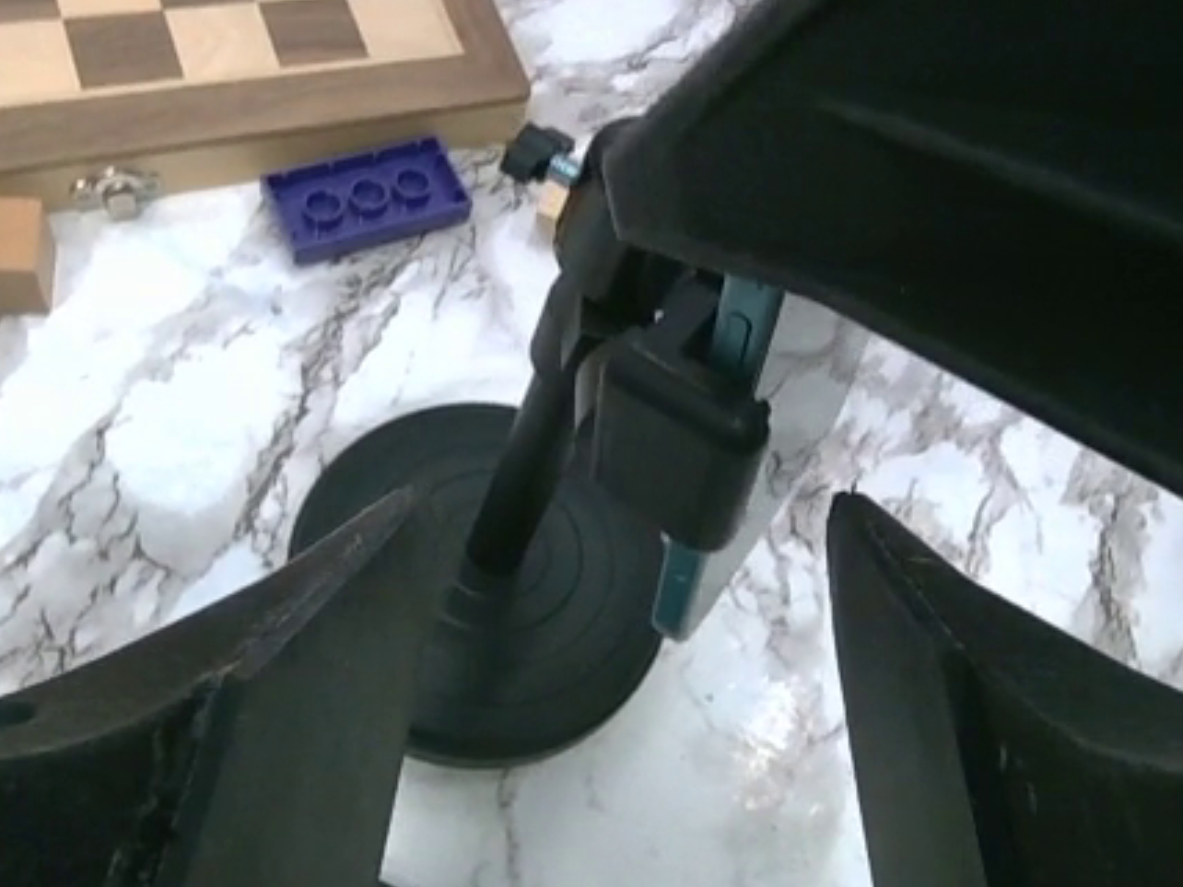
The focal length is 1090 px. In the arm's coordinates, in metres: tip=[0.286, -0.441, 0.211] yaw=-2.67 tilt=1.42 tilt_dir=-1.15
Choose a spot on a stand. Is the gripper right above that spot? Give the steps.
Stand: pixel (512, 661)
Spot straight below the gripper: (461, 776)
Gap right in the image ≈ 0.010 m
Gap up in the image ≈ 0.030 m
Image right, in the arm's axes = (cos(yaw), sin(yaw)) = (cos(-2.67), sin(-2.67)) = (-0.891, -0.454)
Image up, in the arm's axes = (-sin(yaw), cos(yaw)) = (0.454, -0.891)
Move = gap right × image right + gap up × image up = 0.010 × (-0.891, -0.454) + 0.030 × (0.454, -0.891) = (0.005, -0.031) m
Goal = tip + move = (0.286, -0.441) + (0.005, -0.031) = (0.291, -0.472) m
Distance to move = √(0.005² + (-0.031)²) = 0.031 m
Lined up (within 0.02 m)? 0.031 ≥ 0.02, so no
